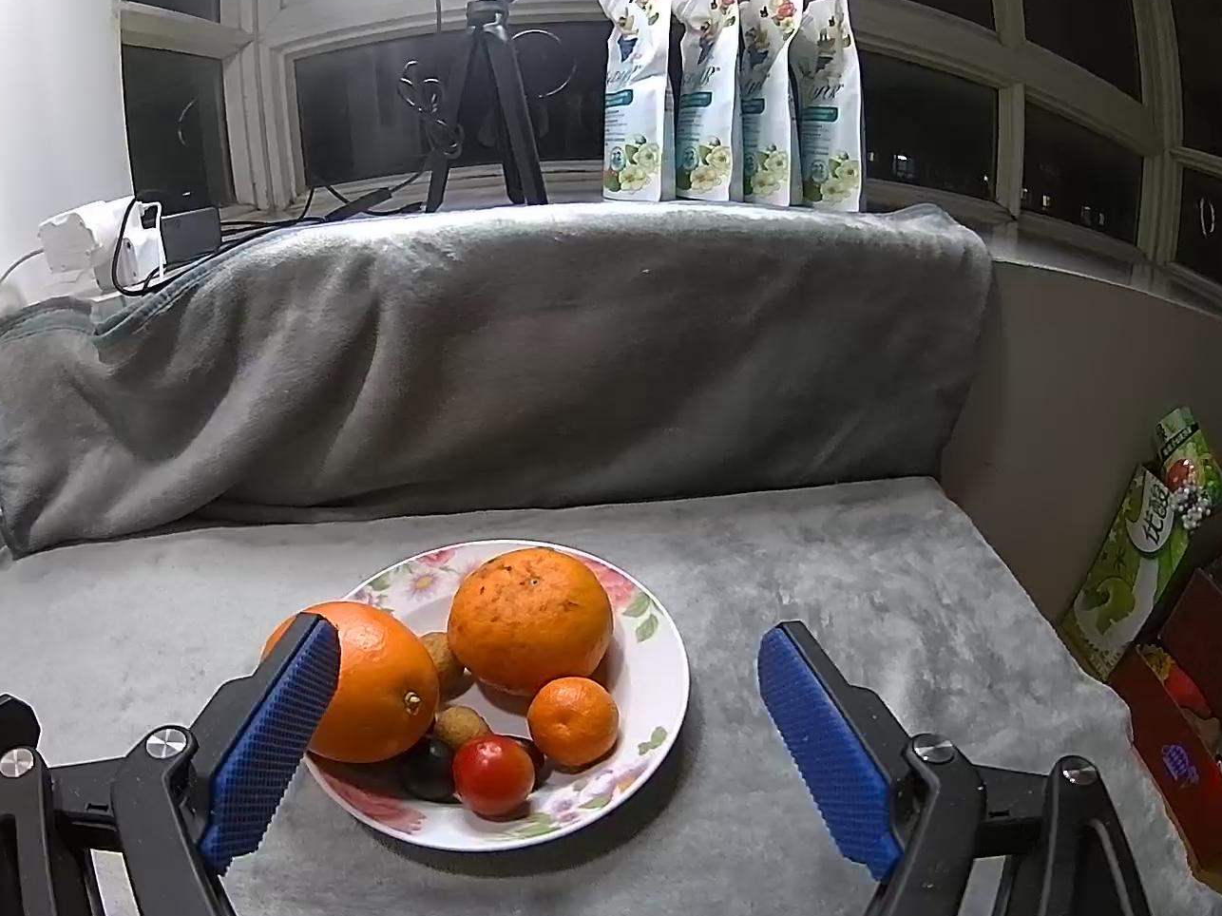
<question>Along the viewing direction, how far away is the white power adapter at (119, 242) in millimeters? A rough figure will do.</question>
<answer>About 335 millimeters.</answer>
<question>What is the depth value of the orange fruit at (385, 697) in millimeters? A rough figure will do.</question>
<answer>About 186 millimeters.</answer>
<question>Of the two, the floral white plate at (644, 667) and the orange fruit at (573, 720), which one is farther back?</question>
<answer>The floral white plate.</answer>
